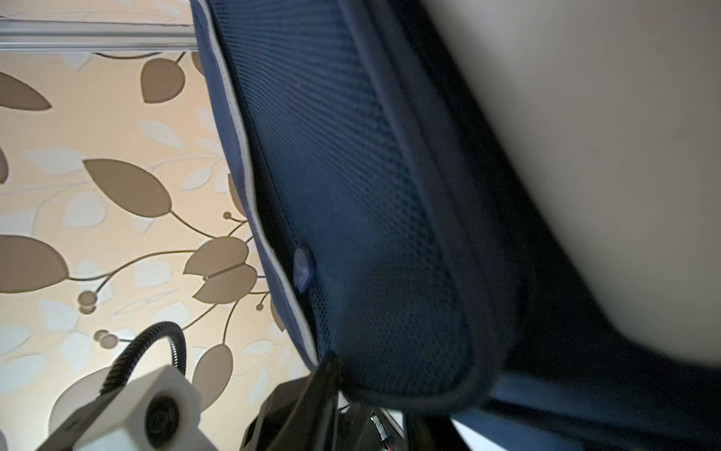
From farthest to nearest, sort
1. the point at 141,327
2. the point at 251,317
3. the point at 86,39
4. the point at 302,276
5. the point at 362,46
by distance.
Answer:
the point at 251,317 → the point at 141,327 → the point at 86,39 → the point at 302,276 → the point at 362,46

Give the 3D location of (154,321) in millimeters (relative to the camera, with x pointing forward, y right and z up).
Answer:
(556, -461, -204)

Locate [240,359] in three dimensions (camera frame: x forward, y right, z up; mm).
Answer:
(669, -326, -338)

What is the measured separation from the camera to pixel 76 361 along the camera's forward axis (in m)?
0.491

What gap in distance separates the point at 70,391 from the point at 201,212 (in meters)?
0.388

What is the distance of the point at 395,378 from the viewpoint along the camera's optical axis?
0.076 metres

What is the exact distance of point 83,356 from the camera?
495 millimetres

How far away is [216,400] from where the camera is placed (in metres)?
0.645

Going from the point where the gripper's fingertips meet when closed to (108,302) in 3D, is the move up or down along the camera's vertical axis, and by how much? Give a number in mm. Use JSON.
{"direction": "down", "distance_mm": 101}

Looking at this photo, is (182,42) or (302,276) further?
(182,42)

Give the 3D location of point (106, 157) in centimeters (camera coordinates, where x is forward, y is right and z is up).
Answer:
(49.8, -50.9, 11.9)

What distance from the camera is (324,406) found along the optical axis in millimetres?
73

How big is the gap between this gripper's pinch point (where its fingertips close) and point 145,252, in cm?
64.4

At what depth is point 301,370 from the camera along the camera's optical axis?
779 millimetres

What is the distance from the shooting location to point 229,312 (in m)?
0.644

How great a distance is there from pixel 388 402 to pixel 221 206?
649mm

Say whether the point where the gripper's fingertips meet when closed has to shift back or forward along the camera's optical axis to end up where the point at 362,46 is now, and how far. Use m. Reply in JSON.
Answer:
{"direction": "back", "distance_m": 0.045}

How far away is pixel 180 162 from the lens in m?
0.564

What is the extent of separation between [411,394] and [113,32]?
0.727 meters

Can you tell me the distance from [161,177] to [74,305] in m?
0.274

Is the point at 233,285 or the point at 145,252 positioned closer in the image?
the point at 145,252

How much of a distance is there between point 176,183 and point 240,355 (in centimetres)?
43.4

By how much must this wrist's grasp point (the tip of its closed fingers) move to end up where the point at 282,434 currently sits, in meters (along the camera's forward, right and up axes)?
(-0.035, -0.020, 0.004)

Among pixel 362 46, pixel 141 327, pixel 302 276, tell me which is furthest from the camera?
pixel 141 327

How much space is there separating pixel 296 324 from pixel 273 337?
0.676 m

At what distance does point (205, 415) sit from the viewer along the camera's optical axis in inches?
24.91
